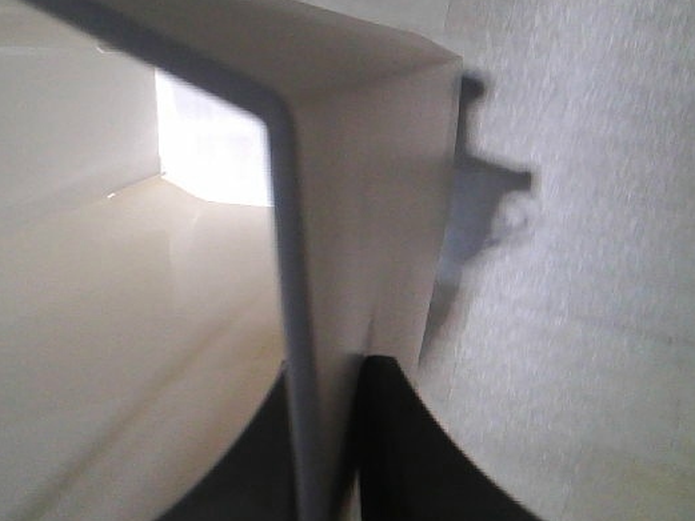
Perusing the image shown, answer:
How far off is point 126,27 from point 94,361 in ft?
0.818

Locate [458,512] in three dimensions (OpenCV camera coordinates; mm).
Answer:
(12, 27, 72)

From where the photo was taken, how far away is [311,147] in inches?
2.78

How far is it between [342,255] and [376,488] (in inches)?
1.18

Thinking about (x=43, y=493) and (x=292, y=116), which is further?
(x=43, y=493)

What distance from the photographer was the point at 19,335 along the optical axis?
31.1 centimetres

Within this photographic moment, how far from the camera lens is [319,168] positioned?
7.4 cm

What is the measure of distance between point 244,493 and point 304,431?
0.050 ft

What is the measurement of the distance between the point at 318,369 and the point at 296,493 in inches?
0.71

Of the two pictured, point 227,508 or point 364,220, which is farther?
point 364,220

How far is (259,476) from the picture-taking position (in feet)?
0.261

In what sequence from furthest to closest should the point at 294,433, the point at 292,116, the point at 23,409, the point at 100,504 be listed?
the point at 23,409, the point at 100,504, the point at 294,433, the point at 292,116

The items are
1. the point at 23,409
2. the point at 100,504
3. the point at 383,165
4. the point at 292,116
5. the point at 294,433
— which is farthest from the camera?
the point at 23,409

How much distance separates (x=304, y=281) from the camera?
0.074m

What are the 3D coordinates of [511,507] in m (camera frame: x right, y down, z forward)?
(0.018, 0.027, 0.074)

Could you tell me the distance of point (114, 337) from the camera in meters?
0.315

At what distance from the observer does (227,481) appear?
0.078 metres

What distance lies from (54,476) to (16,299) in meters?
0.164

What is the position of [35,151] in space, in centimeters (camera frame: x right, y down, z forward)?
(-19.2, -6.7, 40.5)

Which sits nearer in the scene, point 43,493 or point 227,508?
point 227,508

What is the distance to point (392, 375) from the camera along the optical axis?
10.7 centimetres

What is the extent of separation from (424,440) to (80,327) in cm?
27.7

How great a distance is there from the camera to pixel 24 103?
39.9 centimetres
